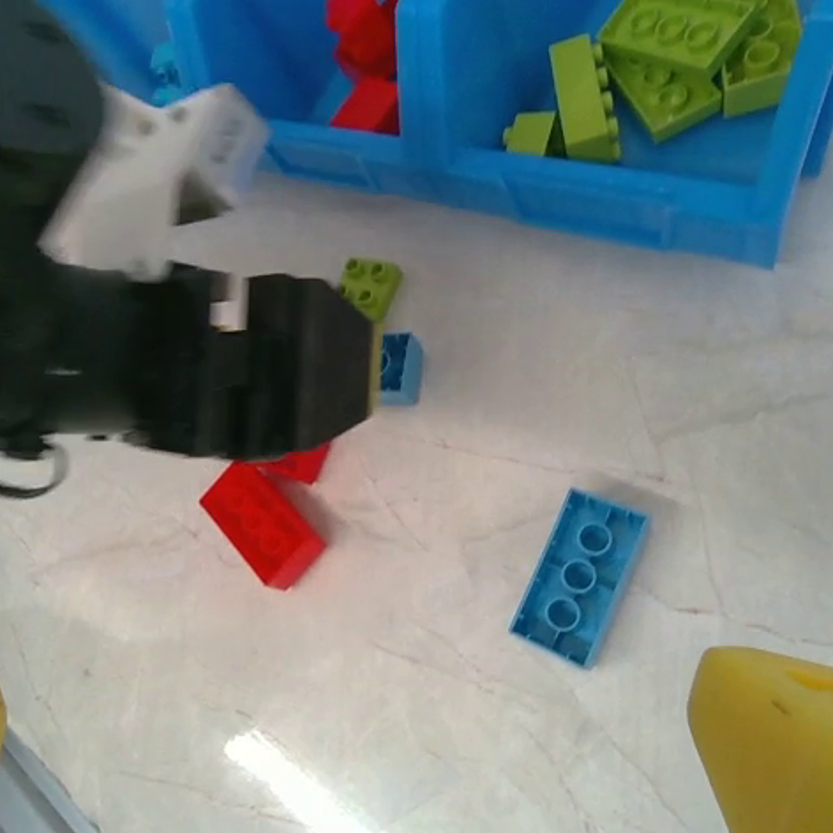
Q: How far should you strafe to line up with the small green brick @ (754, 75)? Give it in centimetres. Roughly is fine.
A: 19 centimetres right.
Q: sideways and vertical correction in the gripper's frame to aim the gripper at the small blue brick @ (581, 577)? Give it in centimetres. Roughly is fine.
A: 10 centimetres right, then 10 centimetres down.
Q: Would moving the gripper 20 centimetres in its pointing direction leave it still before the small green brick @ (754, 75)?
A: Yes.
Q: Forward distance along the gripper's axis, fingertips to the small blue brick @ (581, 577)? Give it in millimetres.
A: About 150 millimetres.
